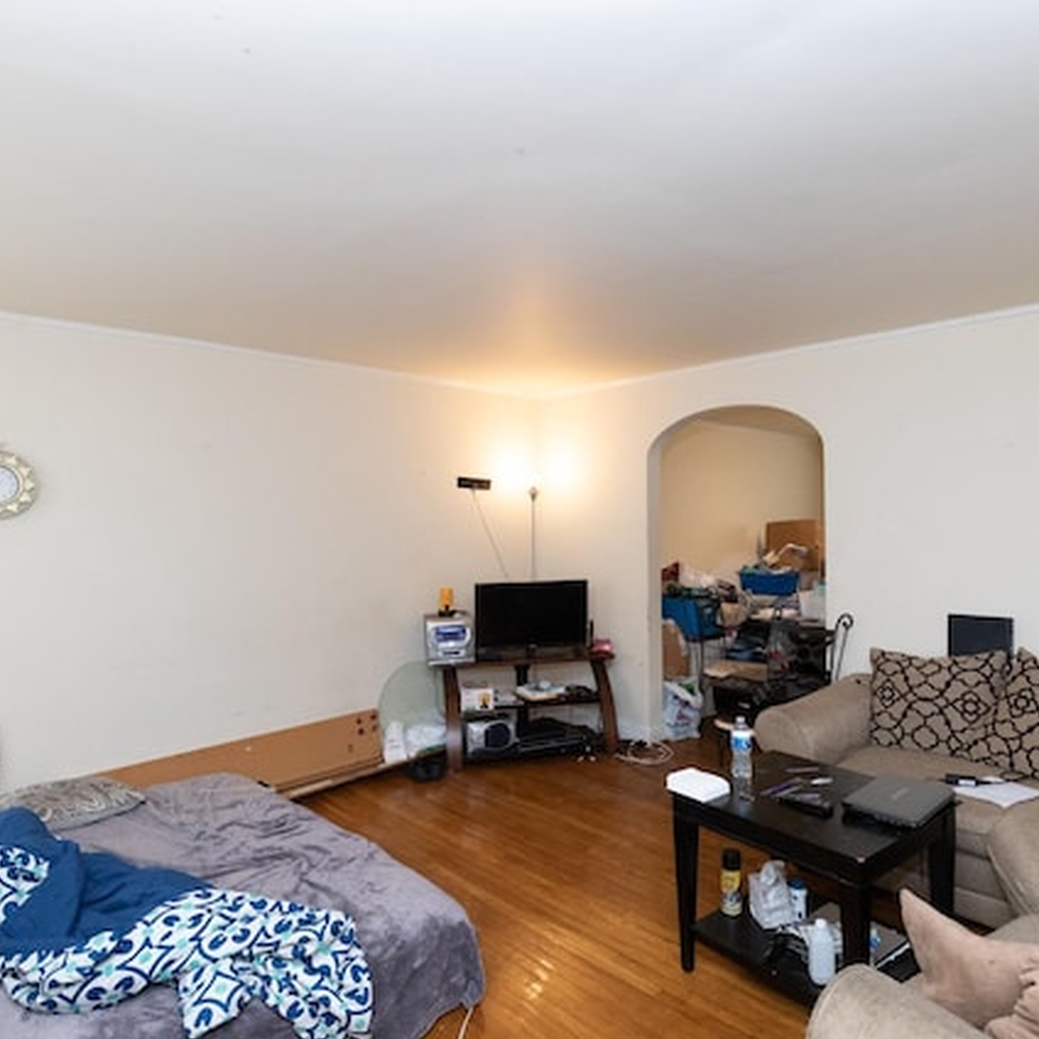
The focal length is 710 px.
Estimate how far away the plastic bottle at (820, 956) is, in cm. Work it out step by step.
Opposite edges: (817, 917), (824, 986)
Actual size across the line of sight: about 20.6 cm
Apparent size = sqrt((824 - 817)^2 + (986 - 917)^2) = 69 px
Depth = focal length * actual size / apparent size = 710 * 20.6 / 69 = 212.0 cm
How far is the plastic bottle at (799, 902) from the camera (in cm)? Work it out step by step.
Opposite edges: (793, 876), (802, 921)
Actual size across the line of sight: about 15.1 cm
Apparent size = sqrt((802 - 793)^2 + (921 - 876)^2) = 46 px
Depth = focal length * actual size / apparent size = 710 * 15.1 / 46 = 233.1 cm
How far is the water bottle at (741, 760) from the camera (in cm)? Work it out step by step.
Opposite edges: (742, 714), (740, 796)
Actual size across the line of sight: about 27.6 cm
Apparent size = sqrt((742 - 740)^2 + (796 - 714)^2) = 82 px
Depth = focal length * actual size / apparent size = 710 * 27.6 / 82 = 239.0 cm
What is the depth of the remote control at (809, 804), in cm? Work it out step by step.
Opposite edges: (779, 796), (833, 812)
Actual size across the line of sight: about 17.4 cm
Apparent size = sqrt((833 - 779)^2 + (812 - 796)^2) = 56 px
Depth = focal length * actual size / apparent size = 710 * 17.4 / 56 = 220.6 cm
